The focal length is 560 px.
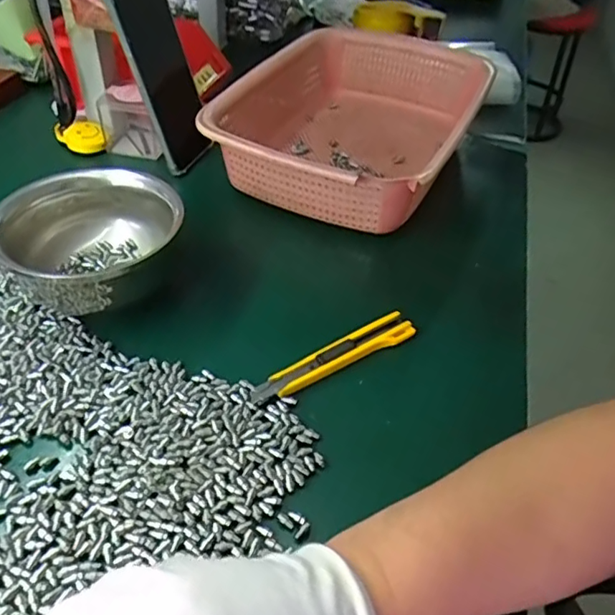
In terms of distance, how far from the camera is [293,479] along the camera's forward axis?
316mm

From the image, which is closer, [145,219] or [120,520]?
[120,520]

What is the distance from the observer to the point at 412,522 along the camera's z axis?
23.9cm

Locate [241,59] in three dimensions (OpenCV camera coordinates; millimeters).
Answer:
(-97, -364, 820)

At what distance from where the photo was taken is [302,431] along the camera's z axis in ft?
1.112

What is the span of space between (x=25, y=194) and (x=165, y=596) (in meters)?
0.297

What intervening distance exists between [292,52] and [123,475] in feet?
1.526

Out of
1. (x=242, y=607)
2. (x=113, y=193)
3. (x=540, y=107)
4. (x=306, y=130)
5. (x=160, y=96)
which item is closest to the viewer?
(x=242, y=607)

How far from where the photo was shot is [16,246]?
372mm

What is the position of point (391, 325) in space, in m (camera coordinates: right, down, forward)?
(0.062, 0.013, 0.409)

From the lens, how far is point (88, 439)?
328 millimetres

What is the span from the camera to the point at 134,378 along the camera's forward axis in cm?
36.3

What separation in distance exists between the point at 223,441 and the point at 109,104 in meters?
0.382

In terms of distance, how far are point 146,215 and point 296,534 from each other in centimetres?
25.5

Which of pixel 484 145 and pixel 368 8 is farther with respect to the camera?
pixel 368 8

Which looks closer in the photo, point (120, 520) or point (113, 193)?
point (120, 520)

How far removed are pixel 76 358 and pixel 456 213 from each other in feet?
1.276

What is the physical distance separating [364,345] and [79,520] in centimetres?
20.3

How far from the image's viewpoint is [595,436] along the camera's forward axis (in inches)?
11.38

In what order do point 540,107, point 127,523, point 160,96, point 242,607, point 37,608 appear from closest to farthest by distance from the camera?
point 242,607 → point 37,608 → point 127,523 → point 160,96 → point 540,107

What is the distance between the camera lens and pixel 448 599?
0.226m

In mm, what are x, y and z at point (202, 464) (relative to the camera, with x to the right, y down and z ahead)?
(-60, 90, 319)

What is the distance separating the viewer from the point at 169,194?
0.415 meters
